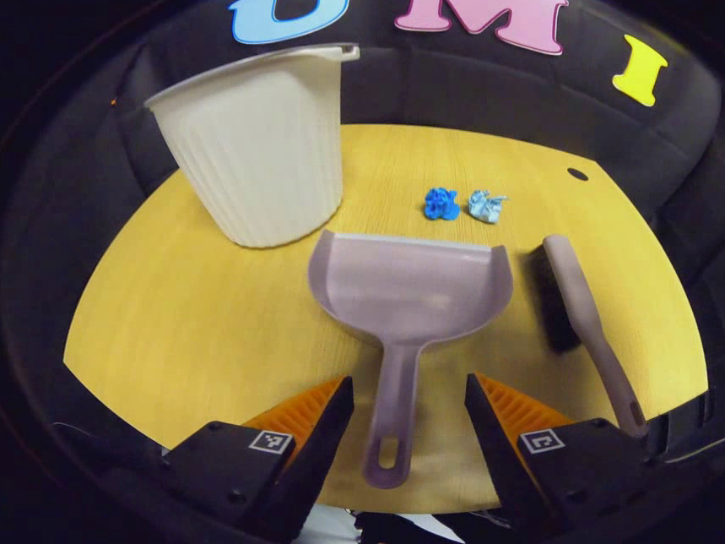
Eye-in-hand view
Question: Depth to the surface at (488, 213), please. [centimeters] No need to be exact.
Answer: 28 cm

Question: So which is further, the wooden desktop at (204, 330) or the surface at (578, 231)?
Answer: the surface at (578, 231)

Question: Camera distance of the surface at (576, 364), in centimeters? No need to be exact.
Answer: 17 cm

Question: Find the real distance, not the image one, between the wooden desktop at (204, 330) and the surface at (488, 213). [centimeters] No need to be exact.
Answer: 34 cm

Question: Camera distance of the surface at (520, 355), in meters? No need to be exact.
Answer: 0.19 m

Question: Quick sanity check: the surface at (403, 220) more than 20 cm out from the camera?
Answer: yes

